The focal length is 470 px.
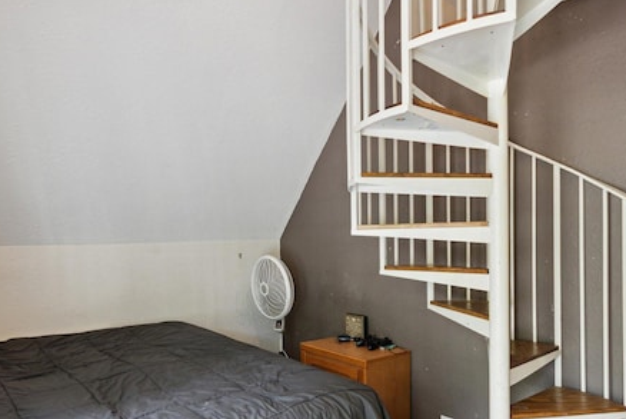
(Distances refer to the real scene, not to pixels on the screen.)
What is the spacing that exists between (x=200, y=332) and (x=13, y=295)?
1.29 m

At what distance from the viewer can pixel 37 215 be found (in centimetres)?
292

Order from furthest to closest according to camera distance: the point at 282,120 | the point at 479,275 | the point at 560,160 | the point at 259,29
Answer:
the point at 282,120
the point at 259,29
the point at 560,160
the point at 479,275

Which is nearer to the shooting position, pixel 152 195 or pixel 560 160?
pixel 560 160

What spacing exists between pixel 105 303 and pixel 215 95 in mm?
1751

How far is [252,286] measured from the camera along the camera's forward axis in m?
3.67

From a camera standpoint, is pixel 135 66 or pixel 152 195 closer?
pixel 135 66

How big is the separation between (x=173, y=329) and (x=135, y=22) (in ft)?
6.32

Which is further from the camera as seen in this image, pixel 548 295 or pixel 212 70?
pixel 212 70

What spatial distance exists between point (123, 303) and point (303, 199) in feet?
5.43

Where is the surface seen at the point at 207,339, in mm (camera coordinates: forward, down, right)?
(2881, 829, -672)

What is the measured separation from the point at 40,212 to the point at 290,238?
6.47 feet

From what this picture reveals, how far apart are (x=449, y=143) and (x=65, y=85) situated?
1.96 m

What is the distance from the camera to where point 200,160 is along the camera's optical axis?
3261 mm

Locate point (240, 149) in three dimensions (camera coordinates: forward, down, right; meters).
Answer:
(3.35, -0.42, -0.52)

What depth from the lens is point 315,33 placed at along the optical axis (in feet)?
10.00

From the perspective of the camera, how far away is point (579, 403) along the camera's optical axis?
2.00m

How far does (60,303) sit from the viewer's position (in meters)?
3.16

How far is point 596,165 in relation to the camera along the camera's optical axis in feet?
7.32

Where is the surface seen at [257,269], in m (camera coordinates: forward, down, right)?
(3.65, 0.48, -0.44)

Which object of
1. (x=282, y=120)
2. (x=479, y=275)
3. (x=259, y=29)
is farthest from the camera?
(x=282, y=120)

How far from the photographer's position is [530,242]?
246cm

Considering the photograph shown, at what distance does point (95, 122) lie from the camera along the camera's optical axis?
267 cm
